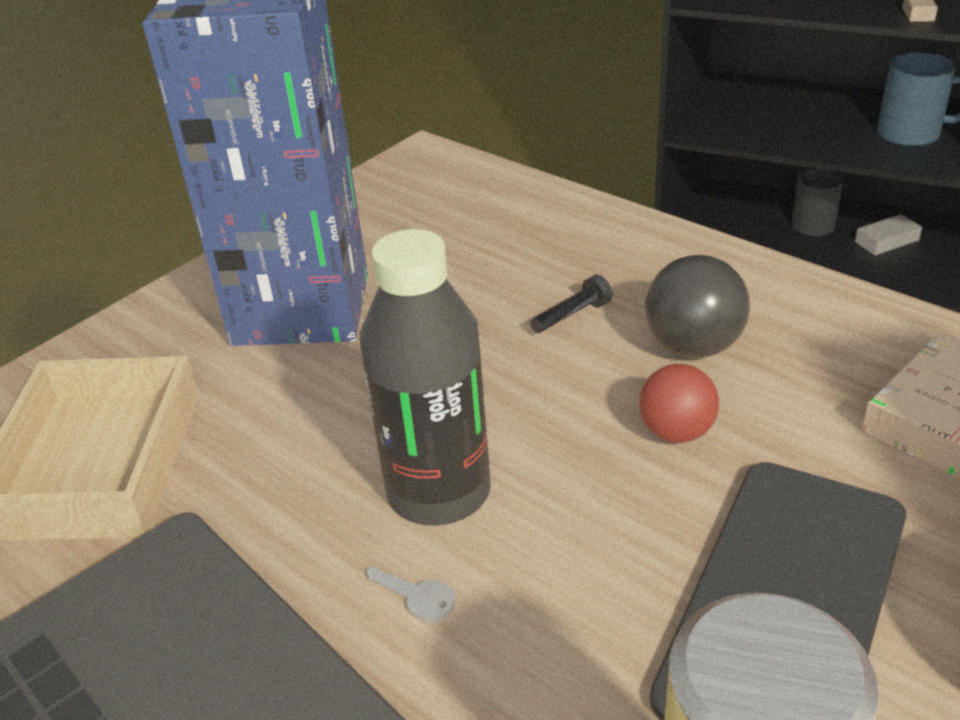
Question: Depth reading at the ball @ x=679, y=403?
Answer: Estimated at 503 mm.

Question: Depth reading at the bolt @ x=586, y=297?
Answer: Roughly 612 mm from the viewpoint.

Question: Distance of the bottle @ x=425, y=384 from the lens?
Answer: Approximately 441 mm.

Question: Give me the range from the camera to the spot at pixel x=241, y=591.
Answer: About 457 mm from the camera.

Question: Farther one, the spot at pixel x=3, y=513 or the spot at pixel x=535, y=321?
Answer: It would be the spot at pixel x=535, y=321.

